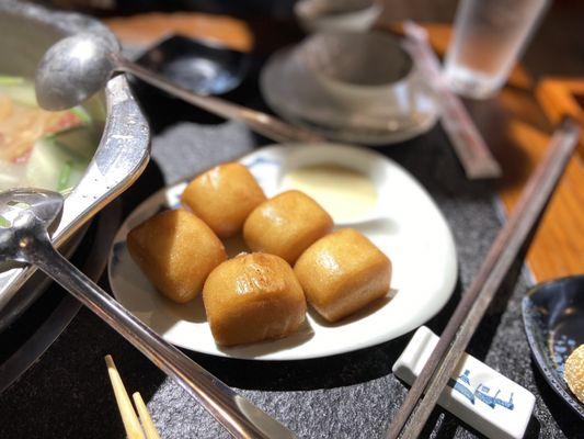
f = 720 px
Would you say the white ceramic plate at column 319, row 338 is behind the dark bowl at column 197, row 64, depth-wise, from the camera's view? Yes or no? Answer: No.
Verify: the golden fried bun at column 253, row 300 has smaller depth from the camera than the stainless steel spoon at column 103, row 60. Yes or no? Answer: Yes.
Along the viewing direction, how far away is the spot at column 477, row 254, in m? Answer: 0.453 m.
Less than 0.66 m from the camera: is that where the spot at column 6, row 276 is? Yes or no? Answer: Yes.
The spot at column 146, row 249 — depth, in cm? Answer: 38.6 cm.
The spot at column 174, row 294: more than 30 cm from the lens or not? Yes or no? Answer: Yes.
